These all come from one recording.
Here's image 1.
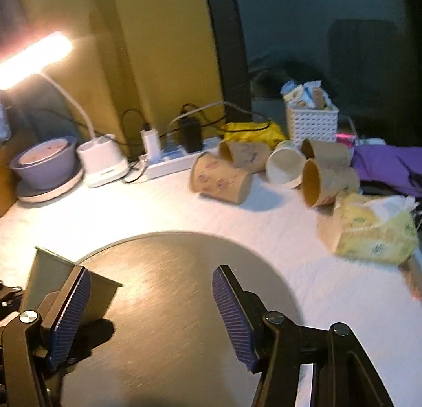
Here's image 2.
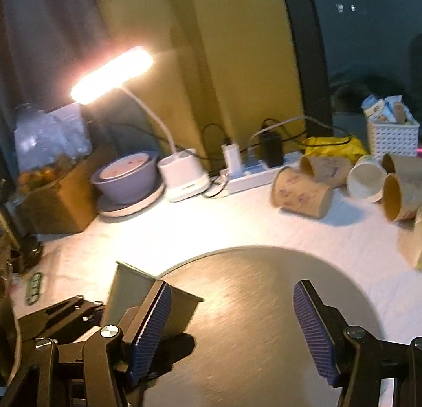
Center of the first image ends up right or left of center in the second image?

right

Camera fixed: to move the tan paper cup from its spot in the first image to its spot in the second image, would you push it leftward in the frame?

no

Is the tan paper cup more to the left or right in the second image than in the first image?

right

